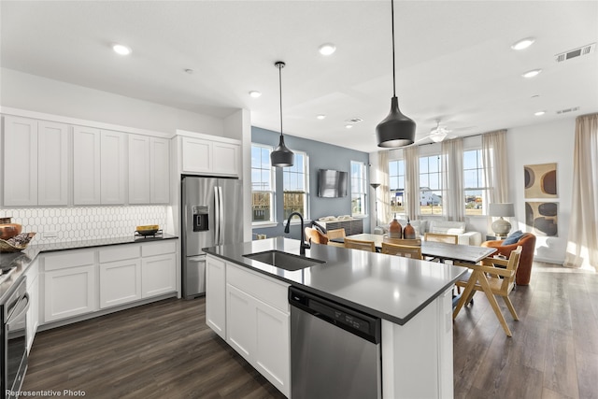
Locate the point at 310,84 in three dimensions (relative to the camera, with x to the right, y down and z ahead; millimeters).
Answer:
(155, -1526, 3486)

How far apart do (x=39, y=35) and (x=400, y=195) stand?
798 cm

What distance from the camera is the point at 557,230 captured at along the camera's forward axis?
17.7ft

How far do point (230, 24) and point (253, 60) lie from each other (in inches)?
23.2

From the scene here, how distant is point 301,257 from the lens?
2225 millimetres

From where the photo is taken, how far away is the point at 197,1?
6.59 feet

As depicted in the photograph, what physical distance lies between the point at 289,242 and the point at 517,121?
5.69m

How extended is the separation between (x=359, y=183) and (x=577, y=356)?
6641 mm

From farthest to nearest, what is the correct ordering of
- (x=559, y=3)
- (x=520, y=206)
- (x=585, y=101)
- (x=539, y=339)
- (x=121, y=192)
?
1. (x=520, y=206)
2. (x=585, y=101)
3. (x=121, y=192)
4. (x=539, y=339)
5. (x=559, y=3)

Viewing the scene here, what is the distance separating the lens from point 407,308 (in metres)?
1.16

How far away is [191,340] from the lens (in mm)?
2578

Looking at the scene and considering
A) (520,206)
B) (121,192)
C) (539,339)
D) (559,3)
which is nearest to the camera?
(559,3)

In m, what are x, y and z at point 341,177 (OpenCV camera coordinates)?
(1.23, -0.65, 7.61)

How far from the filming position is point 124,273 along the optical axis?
3.21 meters

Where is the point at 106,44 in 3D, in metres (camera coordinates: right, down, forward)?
(-1.85, -1.49, 2.53)

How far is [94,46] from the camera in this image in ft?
8.38

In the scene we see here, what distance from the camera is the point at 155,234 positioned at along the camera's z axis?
12.2 ft

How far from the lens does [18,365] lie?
171 cm

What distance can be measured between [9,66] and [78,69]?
2.39ft

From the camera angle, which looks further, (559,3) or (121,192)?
(121,192)

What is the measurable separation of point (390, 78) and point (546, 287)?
3881 mm

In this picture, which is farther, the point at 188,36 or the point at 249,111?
the point at 249,111

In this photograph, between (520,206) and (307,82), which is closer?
(307,82)
